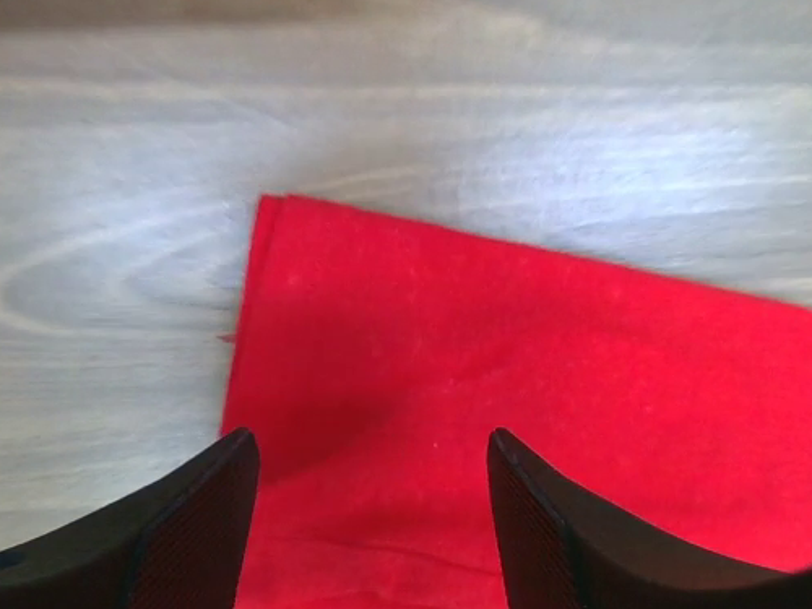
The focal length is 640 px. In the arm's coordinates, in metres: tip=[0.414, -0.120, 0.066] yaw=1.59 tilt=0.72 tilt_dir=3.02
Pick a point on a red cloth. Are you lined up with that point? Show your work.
Red cloth: pixel (739, 419)
Spot straight below the gripper: (358, 405)
Offset right in the picture ≈ 0.122 m
Offset up in the picture ≈ -0.008 m
Picture right, in the arm's axes = (cos(yaw), sin(yaw)) = (cos(1.59), sin(1.59)) = (-0.019, 1.000)
Picture up, in the arm's axes = (-sin(yaw), cos(yaw)) = (-1.000, -0.019)
Move = offset right × picture right + offset up × picture up = 0.122 × (-0.019, 1.000) + (-0.008) × (-1.000, -0.019) = (0.006, 0.122) m
New position = tip + move = (0.414, -0.120) + (0.006, 0.122) = (0.420, 0.002) m
Distance to move = √(0.006² + 0.122²) = 0.122 m
Lined up (within 0.02 m)? 0.122 ≥ 0.02, so no
